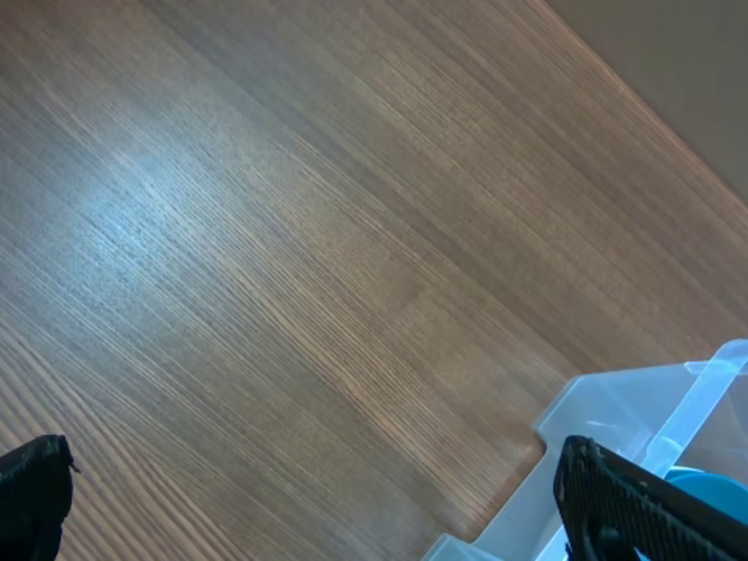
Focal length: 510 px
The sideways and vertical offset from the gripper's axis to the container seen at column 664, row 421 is 18.5 centimeters to the right and 11.2 centimeters down.
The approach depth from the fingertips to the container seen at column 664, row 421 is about 13.6 centimeters.
